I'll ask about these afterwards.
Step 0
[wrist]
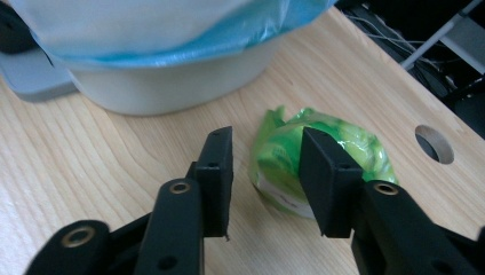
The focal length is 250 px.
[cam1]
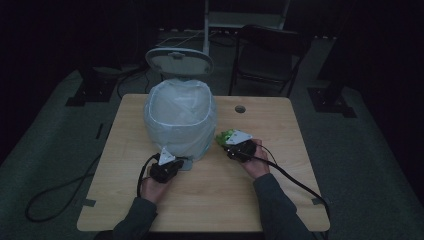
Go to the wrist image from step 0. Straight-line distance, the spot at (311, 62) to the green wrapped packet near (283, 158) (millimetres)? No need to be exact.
198
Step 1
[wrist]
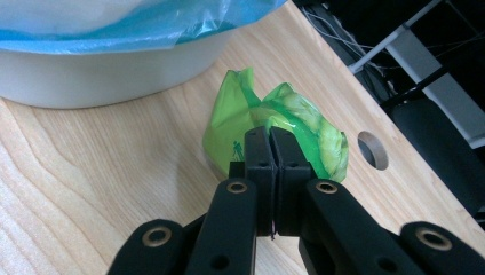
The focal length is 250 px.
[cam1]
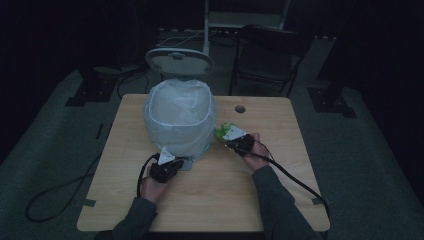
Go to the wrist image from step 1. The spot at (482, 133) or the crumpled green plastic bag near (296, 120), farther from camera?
spot at (482, 133)
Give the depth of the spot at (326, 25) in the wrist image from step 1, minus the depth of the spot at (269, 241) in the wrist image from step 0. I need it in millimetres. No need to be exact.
1610
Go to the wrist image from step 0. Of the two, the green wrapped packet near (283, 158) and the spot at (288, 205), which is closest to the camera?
green wrapped packet near (283, 158)
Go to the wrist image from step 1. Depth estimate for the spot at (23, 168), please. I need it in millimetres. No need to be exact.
128
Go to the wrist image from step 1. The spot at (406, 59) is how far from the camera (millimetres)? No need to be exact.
1425
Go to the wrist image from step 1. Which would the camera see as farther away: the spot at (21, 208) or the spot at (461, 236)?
spot at (461, 236)
